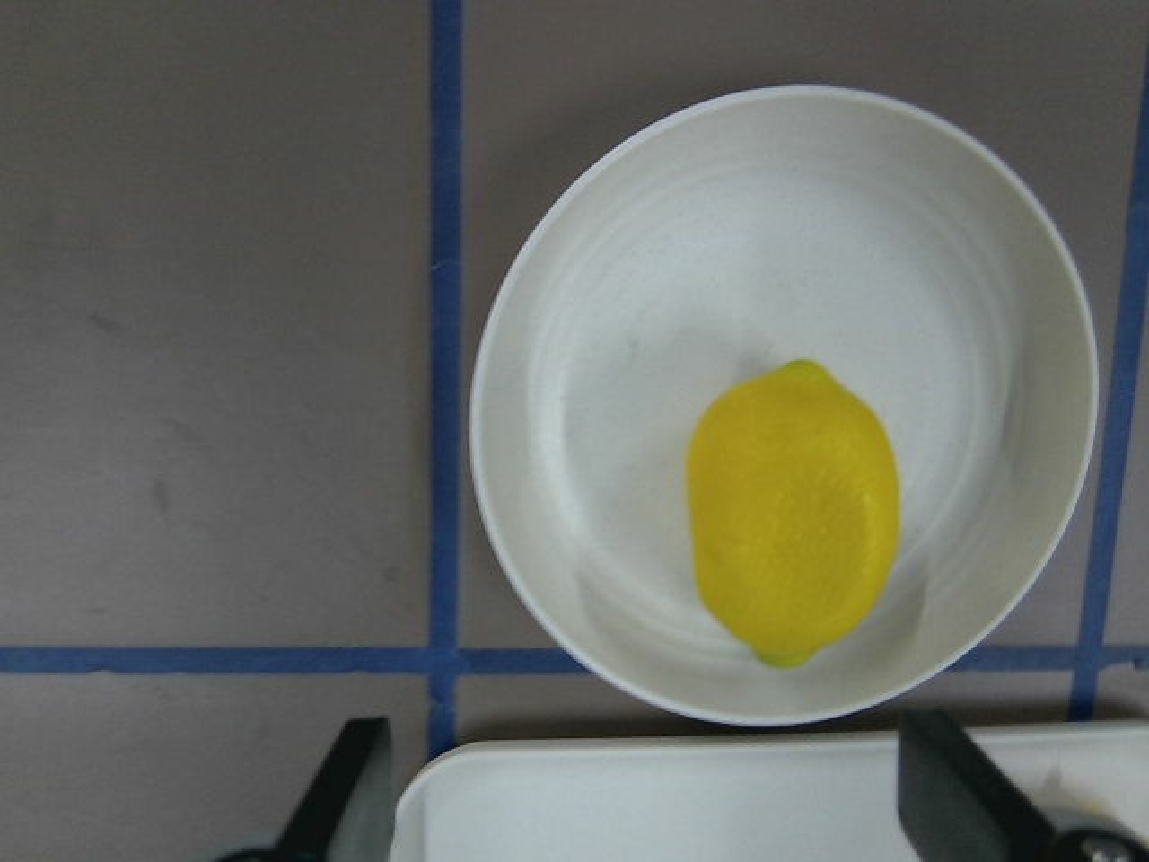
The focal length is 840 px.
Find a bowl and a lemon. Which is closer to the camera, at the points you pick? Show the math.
Bowl: pixel (772, 225), depth ≈ 26.8 cm
Lemon: pixel (792, 471), depth ≈ 24.2 cm
Depths: 24.2 < 26.8
Answer: lemon
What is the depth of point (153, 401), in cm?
27.1
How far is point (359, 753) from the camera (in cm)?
13.2
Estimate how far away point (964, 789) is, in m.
0.119
